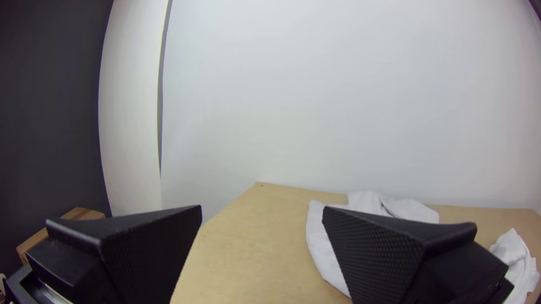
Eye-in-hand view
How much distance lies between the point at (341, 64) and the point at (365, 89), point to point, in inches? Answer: 3.7
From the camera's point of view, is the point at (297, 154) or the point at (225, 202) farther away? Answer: point at (225, 202)
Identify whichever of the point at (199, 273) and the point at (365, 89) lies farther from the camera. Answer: point at (365, 89)
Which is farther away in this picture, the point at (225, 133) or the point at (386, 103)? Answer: point at (225, 133)
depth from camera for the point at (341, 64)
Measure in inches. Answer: 19.5
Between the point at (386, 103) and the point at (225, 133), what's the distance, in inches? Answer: 18.7
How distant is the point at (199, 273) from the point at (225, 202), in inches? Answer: 16.9
